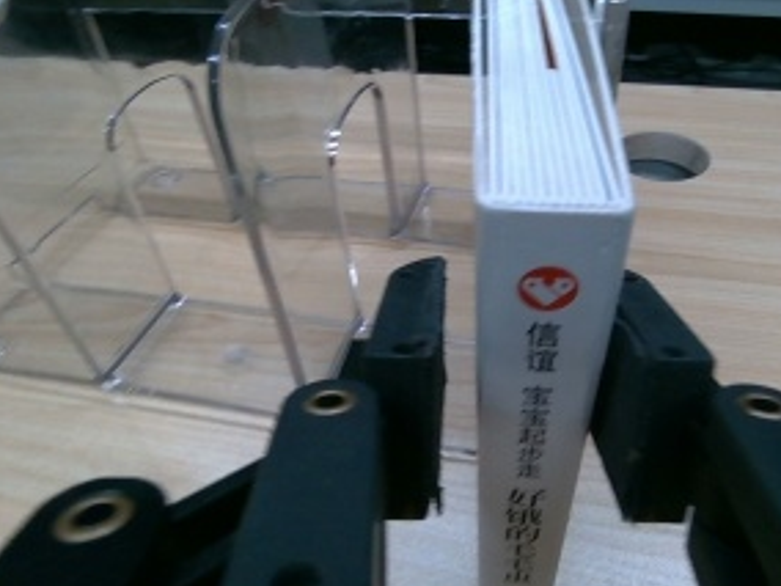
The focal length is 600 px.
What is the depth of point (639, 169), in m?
0.326
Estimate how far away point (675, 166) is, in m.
0.323
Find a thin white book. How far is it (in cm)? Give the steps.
Position in the image: (551, 180)
Edges: (479, 291), (616, 290)
Size in pixels = √((616 - 479)² + (291 - 290)²) = 137 px
True size ≈ 1.5 cm
Distance from the camera = focal length · true size / size in pixels = 600 · 1.5 / 137 = 6.6 cm
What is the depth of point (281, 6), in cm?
14.6
